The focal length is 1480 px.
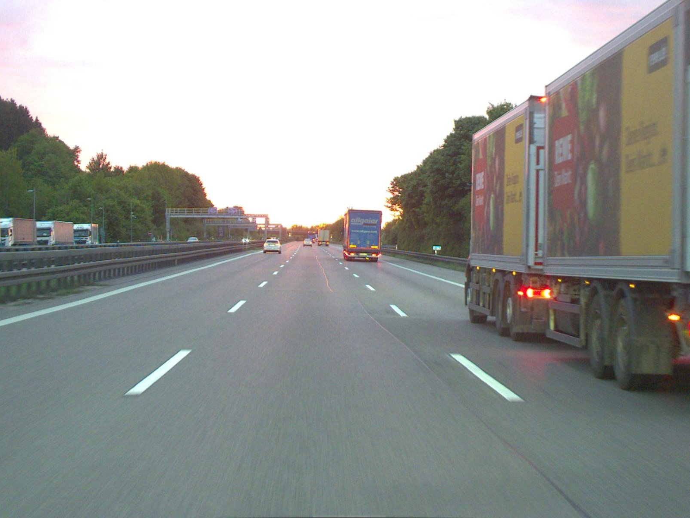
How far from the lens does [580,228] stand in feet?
60.5

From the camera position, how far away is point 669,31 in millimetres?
13966

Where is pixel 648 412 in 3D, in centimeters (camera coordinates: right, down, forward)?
(296, 148, 1442)

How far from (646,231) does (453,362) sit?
5.82 metres

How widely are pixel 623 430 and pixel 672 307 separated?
172 cm

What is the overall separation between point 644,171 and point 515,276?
10.3m

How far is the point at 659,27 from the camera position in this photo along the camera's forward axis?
46.6ft

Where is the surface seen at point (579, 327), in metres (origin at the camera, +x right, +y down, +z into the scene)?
(3.02, 0.88, 19.05)

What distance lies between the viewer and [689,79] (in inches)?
518

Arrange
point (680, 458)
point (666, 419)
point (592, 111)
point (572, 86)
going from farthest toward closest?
point (572, 86) → point (592, 111) → point (666, 419) → point (680, 458)

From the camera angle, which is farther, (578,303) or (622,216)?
(578,303)

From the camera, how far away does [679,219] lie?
13.4 metres

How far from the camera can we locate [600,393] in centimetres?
1618

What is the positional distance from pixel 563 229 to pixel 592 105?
3387 mm

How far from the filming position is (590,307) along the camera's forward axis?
18.5 metres

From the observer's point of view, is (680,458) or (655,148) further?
(655,148)

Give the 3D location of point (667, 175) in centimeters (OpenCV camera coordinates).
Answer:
(302, -78, 1386)

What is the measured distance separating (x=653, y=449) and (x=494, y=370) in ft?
24.0

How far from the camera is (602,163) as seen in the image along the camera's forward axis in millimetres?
17063

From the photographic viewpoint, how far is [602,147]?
17.1m

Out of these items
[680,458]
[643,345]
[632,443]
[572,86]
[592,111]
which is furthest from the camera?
[572,86]

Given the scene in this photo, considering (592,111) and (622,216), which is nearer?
(622,216)

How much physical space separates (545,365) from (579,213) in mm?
2516
